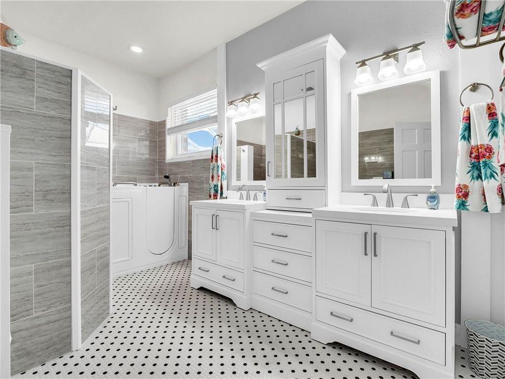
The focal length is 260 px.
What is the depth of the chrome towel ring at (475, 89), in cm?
162.3
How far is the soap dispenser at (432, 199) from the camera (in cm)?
172.3
